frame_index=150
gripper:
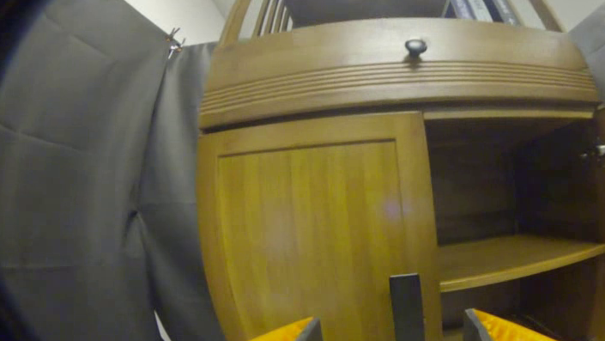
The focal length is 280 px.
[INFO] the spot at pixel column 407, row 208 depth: 96 millimeters.
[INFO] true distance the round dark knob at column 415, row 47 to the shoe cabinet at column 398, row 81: 20 millimeters.
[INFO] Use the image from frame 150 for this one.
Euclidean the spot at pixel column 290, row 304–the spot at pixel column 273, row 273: 17 millimeters.
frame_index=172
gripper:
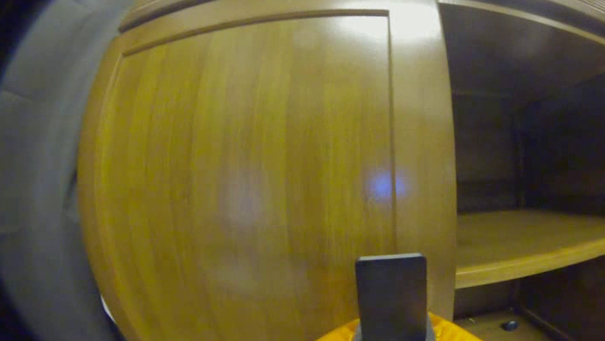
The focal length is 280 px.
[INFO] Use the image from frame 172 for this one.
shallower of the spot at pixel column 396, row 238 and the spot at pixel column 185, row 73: The spot at pixel column 396, row 238.
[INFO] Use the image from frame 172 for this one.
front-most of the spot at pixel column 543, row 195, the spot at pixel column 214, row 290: The spot at pixel column 214, row 290.
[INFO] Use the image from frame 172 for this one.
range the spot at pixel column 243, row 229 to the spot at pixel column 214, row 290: 56 millimeters.
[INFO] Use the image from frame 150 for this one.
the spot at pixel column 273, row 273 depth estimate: 107 millimeters.
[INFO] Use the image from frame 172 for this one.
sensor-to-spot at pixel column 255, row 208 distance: 162 millimeters.
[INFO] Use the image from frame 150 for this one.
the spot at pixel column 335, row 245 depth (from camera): 102 millimeters.
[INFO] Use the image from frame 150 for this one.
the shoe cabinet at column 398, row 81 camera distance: 102 millimeters.
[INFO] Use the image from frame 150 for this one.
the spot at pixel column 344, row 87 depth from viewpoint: 108 millimeters.
